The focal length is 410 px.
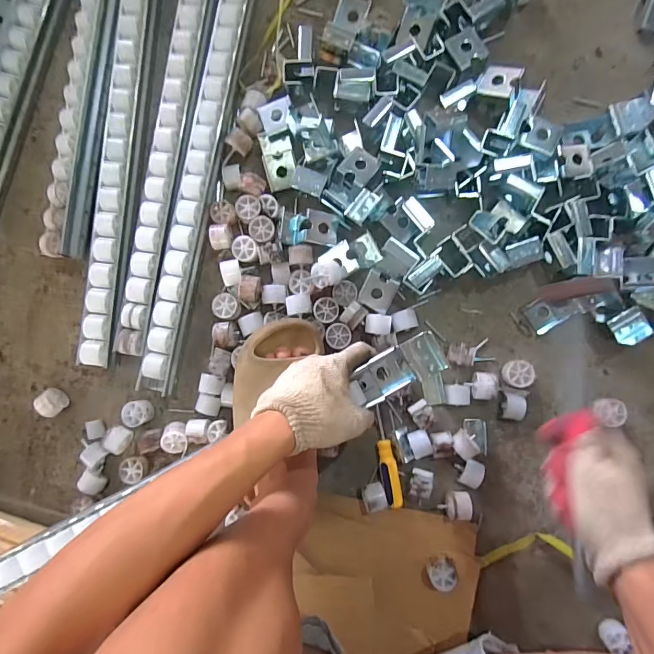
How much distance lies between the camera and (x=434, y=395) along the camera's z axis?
22.14 inches

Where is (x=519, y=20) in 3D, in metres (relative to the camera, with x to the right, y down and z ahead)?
(0.284, -0.452, 0.603)

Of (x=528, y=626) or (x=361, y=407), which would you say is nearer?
(x=361, y=407)

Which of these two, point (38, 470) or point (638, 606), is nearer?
point (638, 606)

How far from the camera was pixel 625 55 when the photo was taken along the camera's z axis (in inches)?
23.12

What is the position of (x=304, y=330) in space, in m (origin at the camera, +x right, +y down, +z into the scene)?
(-0.029, 0.005, 0.516)

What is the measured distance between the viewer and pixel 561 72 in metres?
0.591

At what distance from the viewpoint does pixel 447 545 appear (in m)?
0.537

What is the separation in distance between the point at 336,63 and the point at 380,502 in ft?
2.043

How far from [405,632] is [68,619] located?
1.413 ft

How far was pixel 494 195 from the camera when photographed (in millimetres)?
585

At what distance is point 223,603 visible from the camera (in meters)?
0.255

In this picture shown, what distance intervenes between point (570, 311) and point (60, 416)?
2.398ft

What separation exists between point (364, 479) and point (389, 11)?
0.684m

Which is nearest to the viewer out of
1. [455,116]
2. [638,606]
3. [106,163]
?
[638,606]

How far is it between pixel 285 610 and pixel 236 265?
1.355 feet

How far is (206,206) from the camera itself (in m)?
0.574

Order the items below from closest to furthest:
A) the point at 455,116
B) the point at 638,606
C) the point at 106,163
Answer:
the point at 638,606, the point at 455,116, the point at 106,163

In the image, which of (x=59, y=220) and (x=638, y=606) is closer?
(x=638, y=606)

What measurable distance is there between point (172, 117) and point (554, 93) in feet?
1.808

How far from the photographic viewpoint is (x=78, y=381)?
602mm

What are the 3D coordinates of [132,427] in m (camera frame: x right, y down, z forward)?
(-0.271, 0.140, 0.569)

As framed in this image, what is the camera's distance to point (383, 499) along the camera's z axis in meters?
0.525
